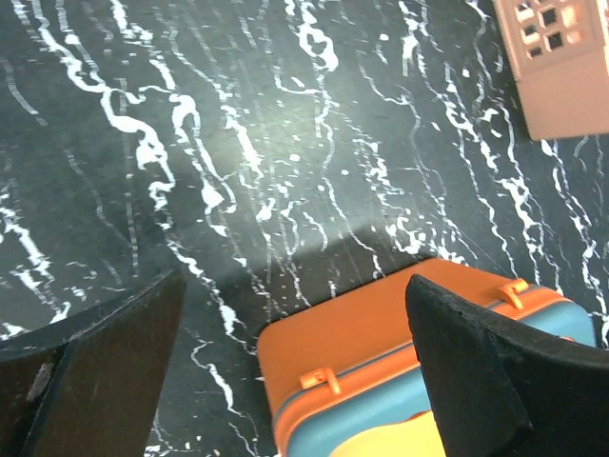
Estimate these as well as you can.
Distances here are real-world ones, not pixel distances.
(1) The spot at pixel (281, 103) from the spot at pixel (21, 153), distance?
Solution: Approx. 20.7 centimeters.
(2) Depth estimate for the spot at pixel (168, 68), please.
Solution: Approx. 29.7 centimeters.
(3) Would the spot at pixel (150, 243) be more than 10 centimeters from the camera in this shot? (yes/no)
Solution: Yes.
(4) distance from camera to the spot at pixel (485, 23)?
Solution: Approx. 35.6 centimeters.
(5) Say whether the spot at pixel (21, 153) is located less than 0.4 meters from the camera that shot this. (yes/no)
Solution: Yes.
